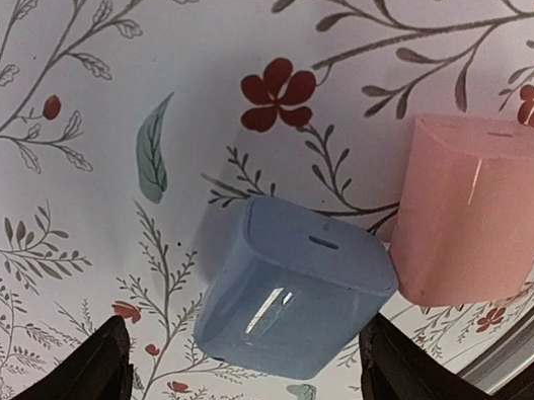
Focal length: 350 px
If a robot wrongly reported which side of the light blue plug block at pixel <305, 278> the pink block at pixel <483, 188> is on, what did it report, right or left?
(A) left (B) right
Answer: A
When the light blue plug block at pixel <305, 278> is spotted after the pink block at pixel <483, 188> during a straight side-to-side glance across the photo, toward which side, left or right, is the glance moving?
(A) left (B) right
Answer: A
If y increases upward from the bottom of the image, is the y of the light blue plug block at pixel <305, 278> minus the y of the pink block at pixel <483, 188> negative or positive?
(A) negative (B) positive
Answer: A
